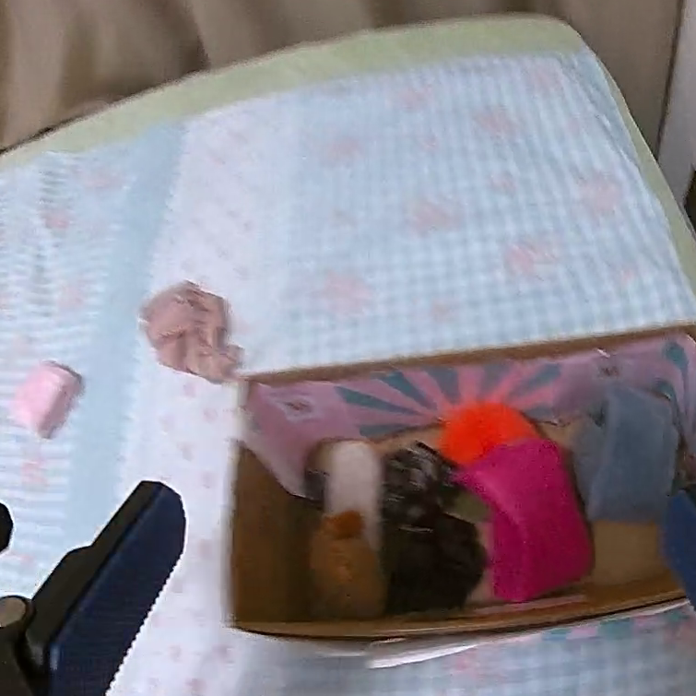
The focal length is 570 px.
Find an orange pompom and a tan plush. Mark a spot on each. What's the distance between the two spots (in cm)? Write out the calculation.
Orange pompom: at (484, 428), depth ≈ 36.0 cm
Tan plush: at (346, 561), depth ≈ 32.1 cm
Difference in the image plane ≈ 11.6 cm
Depth difference = 36.0 - 32.1 = 3.9 cm
Total distance = sqrt(difference in the image plane^2 + depth difference^2) = sqrt(11.6^2 + 3.9^2) = 12.2 cm
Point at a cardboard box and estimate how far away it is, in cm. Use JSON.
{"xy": [272, 548], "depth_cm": 33.0}
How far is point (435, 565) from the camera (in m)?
0.332
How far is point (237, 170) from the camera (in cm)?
60.5
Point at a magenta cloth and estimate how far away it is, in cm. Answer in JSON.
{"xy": [530, 520], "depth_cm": 30.2}
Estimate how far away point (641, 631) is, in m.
0.308
